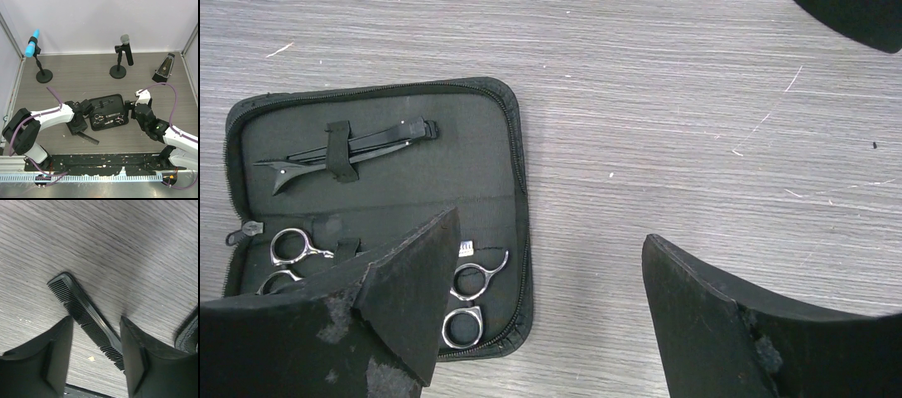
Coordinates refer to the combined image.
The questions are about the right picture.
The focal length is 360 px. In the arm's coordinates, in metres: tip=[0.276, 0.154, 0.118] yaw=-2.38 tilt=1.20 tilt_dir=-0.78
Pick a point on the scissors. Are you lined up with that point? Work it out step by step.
Scissors: pixel (469, 290)
Spot straight below the gripper: (560, 271)
Error right in the image ≈ -0.062 m
Error up in the image ≈ -0.013 m
Image right, in the arm's axes = (cos(yaw), sin(yaw)) = (cos(-2.38), sin(-2.38)) = (-0.724, -0.690)
Image up, in the arm's axes = (-sin(yaw), cos(yaw)) = (0.690, -0.724)
Move = error right × image right + error up × image up = -0.062 × (-0.724, -0.690) + (-0.013) × (0.690, -0.724) = (0.036, 0.052) m
New position = tip + move = (0.276, 0.154) + (0.036, 0.052) = (0.312, 0.206) m
Length of the move = √(0.036² + 0.052²) = 0.063 m
Lined up (within 0.02 m)? 0.063 ≥ 0.02, so no
